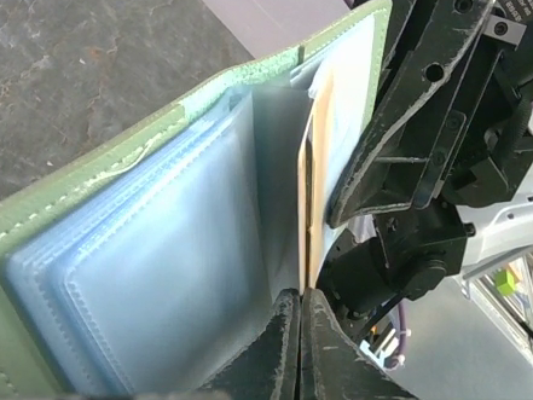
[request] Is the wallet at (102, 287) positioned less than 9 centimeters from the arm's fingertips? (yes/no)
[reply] yes
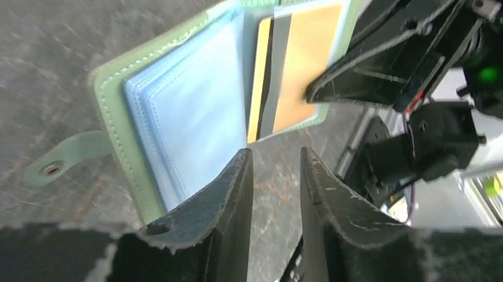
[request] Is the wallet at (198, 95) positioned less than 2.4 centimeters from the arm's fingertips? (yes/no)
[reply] no
